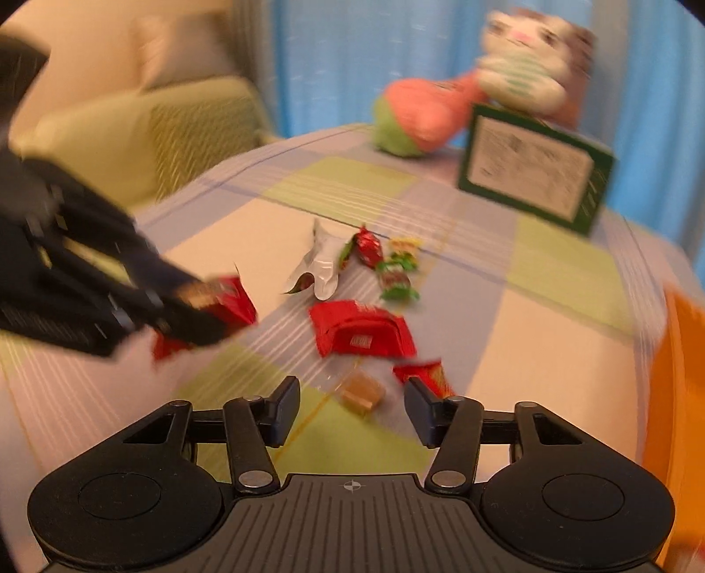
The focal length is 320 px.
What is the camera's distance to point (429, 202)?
38.2cm

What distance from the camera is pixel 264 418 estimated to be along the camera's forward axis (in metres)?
0.09

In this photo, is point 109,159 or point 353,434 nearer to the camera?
point 353,434

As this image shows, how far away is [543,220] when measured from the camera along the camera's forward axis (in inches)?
14.80

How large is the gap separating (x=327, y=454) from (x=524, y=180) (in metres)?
0.39

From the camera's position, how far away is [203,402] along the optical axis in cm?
18.0

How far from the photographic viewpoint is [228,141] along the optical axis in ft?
3.38

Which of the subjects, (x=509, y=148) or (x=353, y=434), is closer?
(x=353, y=434)

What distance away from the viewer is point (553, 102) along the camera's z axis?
11.68 inches

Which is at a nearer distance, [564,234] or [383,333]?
[383,333]

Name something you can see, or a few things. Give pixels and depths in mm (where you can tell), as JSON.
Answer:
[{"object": "larger red packet", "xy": [363, 335], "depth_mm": 205}, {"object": "clear-wrapped brown candy", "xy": [362, 390]}, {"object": "plush cat", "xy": [528, 61], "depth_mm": 294}, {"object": "white wrapper", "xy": [319, 264], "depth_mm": 245}, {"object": "green cushion", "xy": [145, 136], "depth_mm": 912}, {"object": "small red packet", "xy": [425, 374]}]

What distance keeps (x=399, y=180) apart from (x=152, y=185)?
1.07 meters

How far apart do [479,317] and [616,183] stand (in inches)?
24.39

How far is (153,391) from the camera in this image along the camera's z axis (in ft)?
0.59

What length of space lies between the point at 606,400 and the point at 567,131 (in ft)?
1.09

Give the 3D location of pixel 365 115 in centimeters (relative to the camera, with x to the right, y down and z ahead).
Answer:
(4.7, -61.4, 94.7)

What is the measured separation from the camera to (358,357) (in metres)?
0.21

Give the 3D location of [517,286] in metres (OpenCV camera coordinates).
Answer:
(0.153, -0.018, 0.275)
